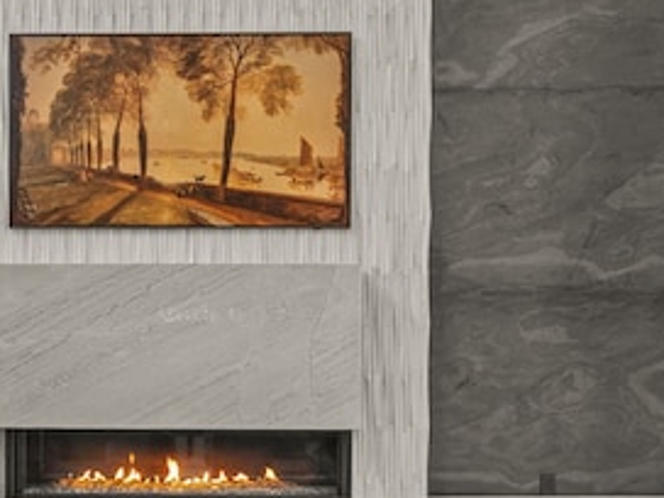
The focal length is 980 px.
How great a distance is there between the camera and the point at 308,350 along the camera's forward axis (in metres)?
4.47

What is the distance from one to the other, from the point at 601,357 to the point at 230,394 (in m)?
1.82

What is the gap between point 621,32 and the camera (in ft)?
16.6

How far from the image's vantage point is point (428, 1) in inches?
191

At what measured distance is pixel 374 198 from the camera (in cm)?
474

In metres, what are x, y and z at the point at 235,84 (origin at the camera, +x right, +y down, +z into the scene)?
(-0.46, -0.77, 4.69)

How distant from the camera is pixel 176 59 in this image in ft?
15.3

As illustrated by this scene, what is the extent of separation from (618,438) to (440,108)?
1804 mm

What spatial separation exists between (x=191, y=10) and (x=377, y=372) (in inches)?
75.3

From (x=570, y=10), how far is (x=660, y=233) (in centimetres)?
115

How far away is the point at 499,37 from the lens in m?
5.00

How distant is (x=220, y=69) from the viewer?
4.68 metres

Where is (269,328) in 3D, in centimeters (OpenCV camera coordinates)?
(-29, 36, 445)

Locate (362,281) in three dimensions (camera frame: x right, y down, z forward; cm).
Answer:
(13, 16, 463)

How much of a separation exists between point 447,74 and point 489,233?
790 millimetres

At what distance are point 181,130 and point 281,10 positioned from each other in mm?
735

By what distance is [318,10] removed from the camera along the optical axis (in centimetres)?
478

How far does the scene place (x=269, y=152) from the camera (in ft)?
15.3
